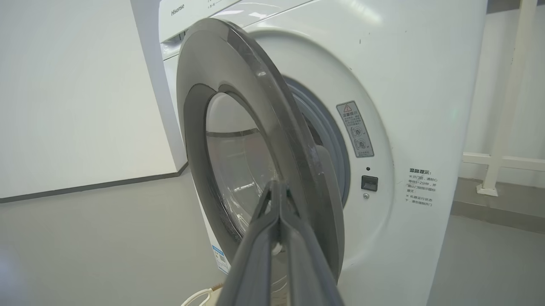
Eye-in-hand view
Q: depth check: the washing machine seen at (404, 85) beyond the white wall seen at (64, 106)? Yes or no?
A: No.
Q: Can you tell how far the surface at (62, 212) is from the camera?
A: 47.7 inches.
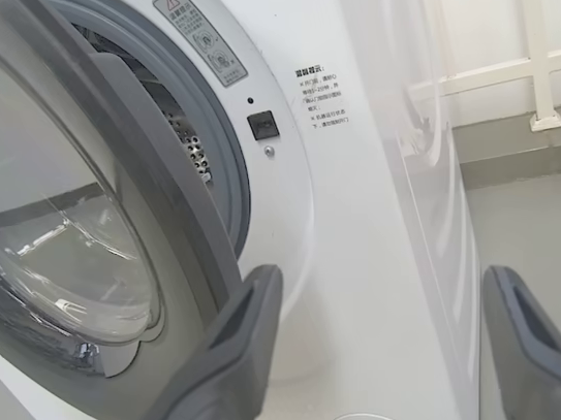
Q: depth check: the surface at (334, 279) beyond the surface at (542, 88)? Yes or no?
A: No.
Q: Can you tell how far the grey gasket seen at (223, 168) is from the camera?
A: 17.0 inches.
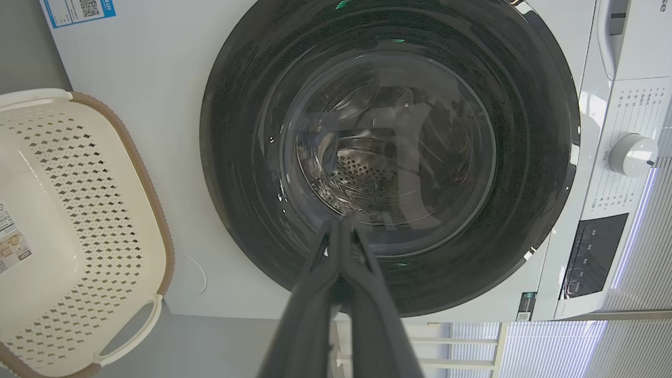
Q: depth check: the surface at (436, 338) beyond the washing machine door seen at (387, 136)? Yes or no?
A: Yes.
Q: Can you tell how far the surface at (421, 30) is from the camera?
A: 12.1 inches.
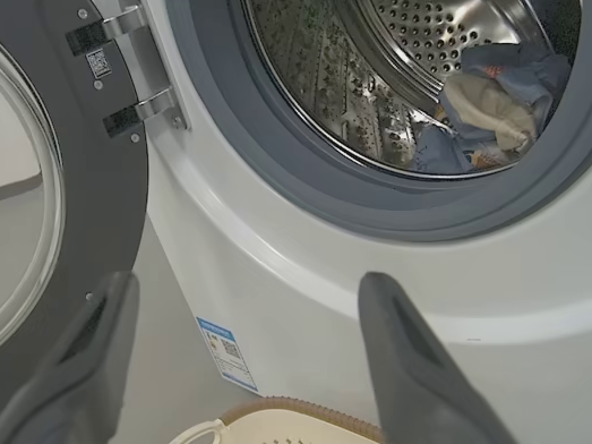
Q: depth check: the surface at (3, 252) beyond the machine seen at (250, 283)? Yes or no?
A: No.
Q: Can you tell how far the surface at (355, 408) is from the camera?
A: 20.9 inches.
